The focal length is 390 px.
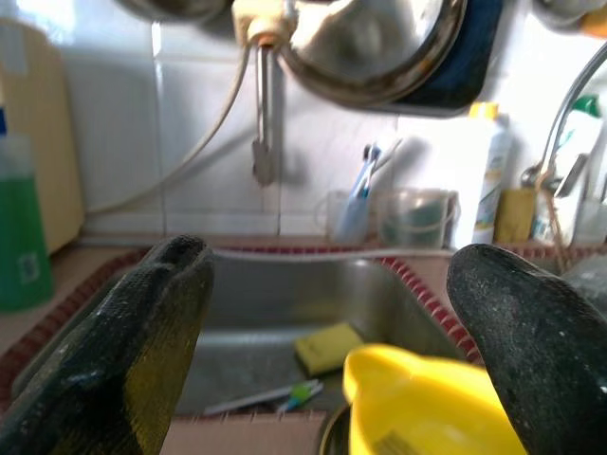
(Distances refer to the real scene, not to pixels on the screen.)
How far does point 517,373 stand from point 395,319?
477 mm

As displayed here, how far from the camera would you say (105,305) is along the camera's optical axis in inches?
2.57

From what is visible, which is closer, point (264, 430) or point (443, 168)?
point (264, 430)

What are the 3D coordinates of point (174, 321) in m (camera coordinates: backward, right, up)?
(-0.073, -0.026, -0.019)

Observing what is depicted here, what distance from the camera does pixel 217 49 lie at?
574mm

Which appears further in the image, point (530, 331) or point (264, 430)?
point (264, 430)

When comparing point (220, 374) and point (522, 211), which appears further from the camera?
point (522, 211)

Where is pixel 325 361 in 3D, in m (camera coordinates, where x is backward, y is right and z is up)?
(-0.548, 0.025, -0.196)

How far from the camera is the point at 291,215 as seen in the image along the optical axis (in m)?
0.66

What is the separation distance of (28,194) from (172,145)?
0.829ft

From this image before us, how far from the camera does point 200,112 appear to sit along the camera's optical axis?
59.3 cm

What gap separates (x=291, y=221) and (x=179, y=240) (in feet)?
1.85

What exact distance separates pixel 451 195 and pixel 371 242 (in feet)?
0.47

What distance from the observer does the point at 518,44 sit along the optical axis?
62.2 centimetres

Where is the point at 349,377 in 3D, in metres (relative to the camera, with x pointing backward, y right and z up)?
(-0.220, 0.024, -0.088)

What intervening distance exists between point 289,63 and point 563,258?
549 mm

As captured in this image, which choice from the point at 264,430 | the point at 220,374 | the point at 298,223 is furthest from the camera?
the point at 298,223

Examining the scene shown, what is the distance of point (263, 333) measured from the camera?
1.981 ft

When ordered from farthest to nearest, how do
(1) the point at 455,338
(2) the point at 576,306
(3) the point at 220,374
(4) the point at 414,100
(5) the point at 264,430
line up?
(4) the point at 414,100
(3) the point at 220,374
(1) the point at 455,338
(5) the point at 264,430
(2) the point at 576,306

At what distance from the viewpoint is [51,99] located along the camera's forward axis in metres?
0.50

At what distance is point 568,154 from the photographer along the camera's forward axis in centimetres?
63.0

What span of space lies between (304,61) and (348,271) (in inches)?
12.42

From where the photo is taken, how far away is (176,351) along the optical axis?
76mm
